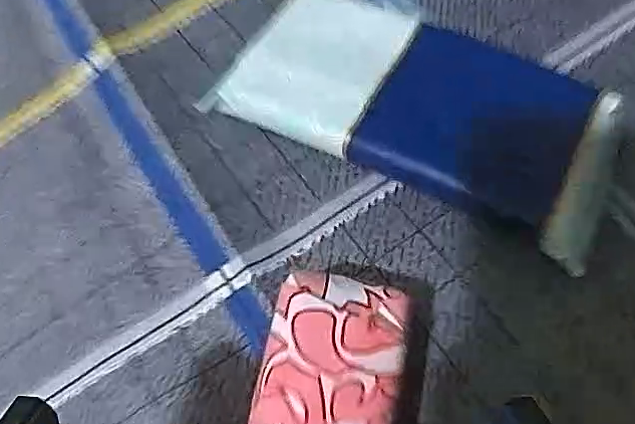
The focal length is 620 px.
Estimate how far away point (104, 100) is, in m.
0.22
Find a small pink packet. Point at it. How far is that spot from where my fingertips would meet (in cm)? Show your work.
Where the fingertips would meet: pixel (274, 399), depth ~ 13.1 cm
Small pink packet: pixel (326, 396), depth ~ 13.0 cm
Forward = object depth - fingertip depth = 13.0 - 13.1 = -0.1 cm
Right of the fingertips ~ 1.1 cm
Down from the fingertips ~ -0.1 cm
Straight-line distance = sqrt(forward**2 + right**2 + down**2) = sqrt((-0.1)**2 + 1.1**2 + (-0.1)**2) = 1.1 cm
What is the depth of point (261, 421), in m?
0.13
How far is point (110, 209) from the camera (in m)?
0.20
